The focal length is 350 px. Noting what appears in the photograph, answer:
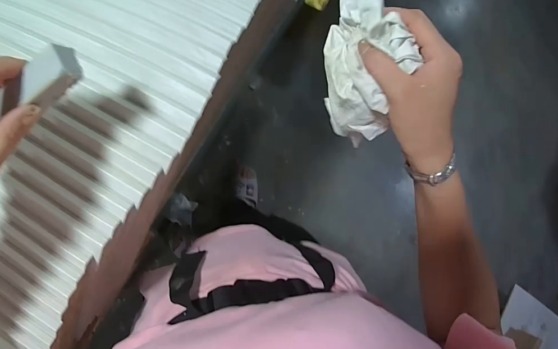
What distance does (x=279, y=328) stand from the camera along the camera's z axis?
0.235m

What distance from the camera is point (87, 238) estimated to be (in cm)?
25.4

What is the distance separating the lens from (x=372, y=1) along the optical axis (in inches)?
8.78

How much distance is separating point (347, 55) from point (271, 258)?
0.235 meters

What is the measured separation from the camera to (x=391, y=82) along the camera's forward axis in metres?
0.238

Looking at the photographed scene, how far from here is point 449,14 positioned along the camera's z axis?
1756 mm

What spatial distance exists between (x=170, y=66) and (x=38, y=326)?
0.265 meters

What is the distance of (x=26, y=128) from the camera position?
169 millimetres

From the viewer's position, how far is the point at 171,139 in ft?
0.891

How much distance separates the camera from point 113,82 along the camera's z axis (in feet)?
0.865

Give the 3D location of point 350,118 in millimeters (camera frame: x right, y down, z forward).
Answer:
(64, -49, 296)

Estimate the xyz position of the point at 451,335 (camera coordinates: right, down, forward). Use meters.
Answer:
(0.164, 0.136, 0.261)

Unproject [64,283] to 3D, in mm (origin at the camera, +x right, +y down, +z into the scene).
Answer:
(-184, 94, 247)

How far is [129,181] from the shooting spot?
263 mm
